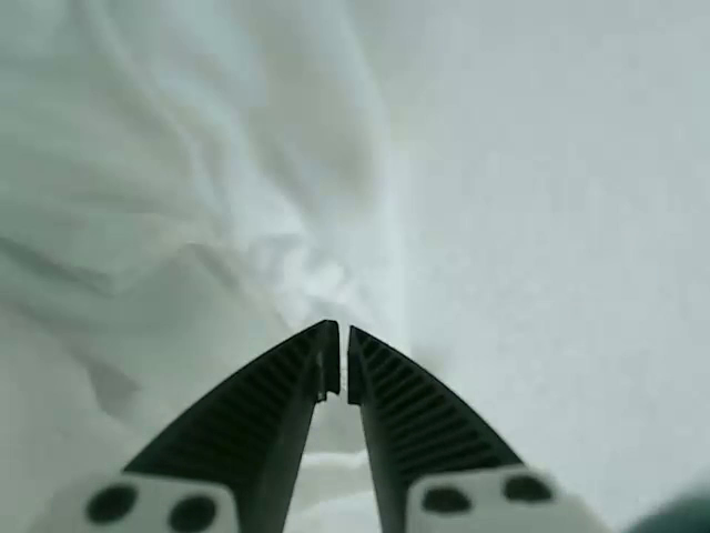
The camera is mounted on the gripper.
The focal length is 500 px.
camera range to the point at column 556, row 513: 0.071 m.
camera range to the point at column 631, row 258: 0.163 m.
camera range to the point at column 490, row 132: 0.148 m.
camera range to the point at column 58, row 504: 0.070 m.
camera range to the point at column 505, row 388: 0.180 m.
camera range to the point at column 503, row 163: 0.151 m.
